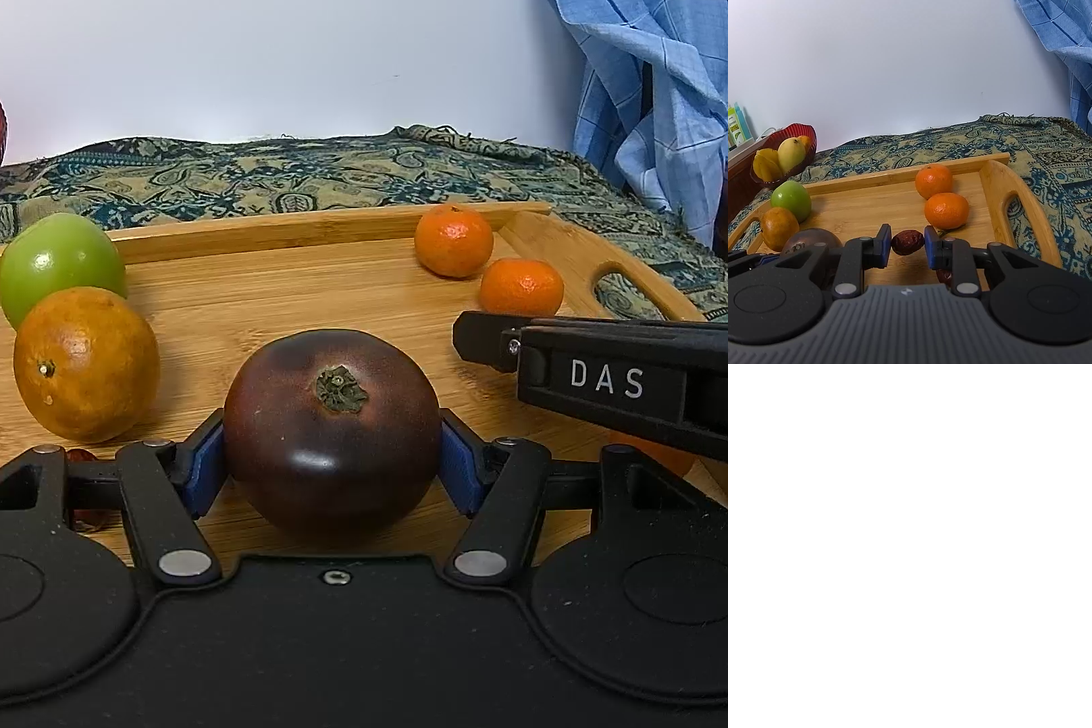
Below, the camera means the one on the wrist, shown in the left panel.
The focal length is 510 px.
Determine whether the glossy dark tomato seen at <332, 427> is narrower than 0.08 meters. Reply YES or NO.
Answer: YES
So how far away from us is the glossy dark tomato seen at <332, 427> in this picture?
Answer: ~11.7 centimeters
